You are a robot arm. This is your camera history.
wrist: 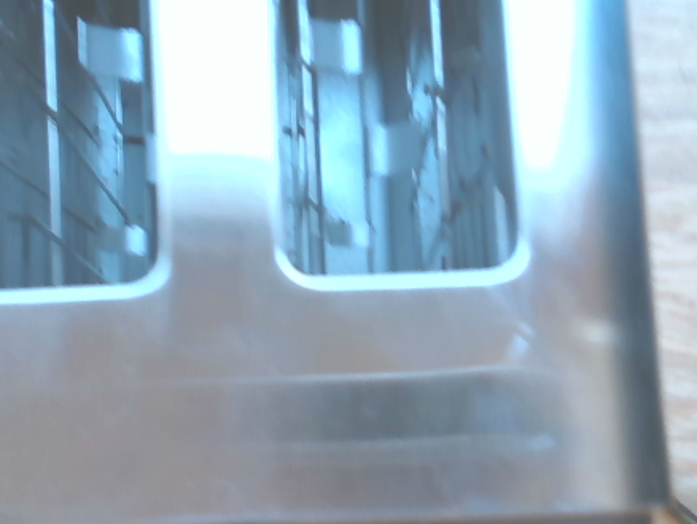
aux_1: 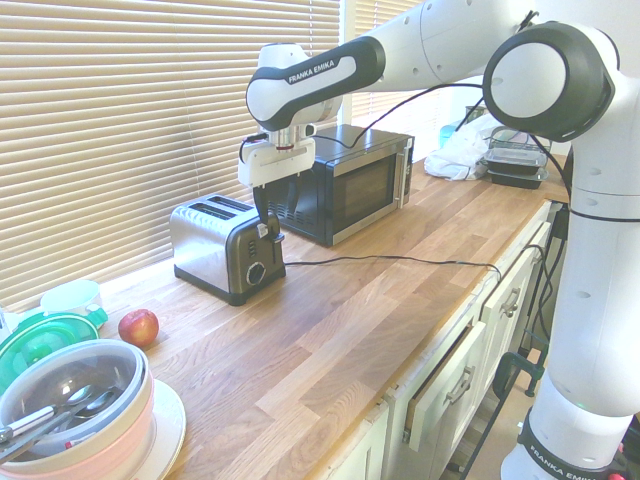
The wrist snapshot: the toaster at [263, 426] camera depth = 5.7 inches
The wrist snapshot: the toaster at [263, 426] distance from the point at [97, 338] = 1.1 inches
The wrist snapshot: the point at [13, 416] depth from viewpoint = 5.7 inches
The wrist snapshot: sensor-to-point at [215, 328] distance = 5.8 inches
